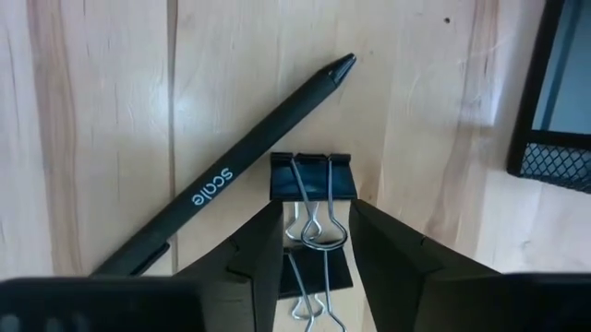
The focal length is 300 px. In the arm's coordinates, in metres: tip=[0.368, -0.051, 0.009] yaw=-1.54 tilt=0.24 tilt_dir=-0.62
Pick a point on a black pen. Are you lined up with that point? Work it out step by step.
Black pen: pixel (249, 159)
Spot straight below the gripper: (314, 203)
Error right in the picture ≈ -0.025 m
Error up in the picture ≈ 0.020 m
Picture right, in the arm's axes = (cos(yaw), sin(yaw)) = (cos(-1.54), sin(-1.54)) = (0.031, -1.000)
Picture up, in the arm's axes = (-sin(yaw), cos(yaw)) = (1.000, 0.031)
Move = error right × picture right + error up × picture up = -0.025 × (0.031, -1.000) + 0.020 × (1.000, 0.031) = (0.019, 0.026) m
Target = tip + move = (0.368, -0.051) + (0.019, 0.026) = (0.387, -0.025) m
Length of the move = √(0.019² + 0.026²) = 0.032 m
Lined up (within 0.02 m)? 0.032 ≥ 0.02, so no
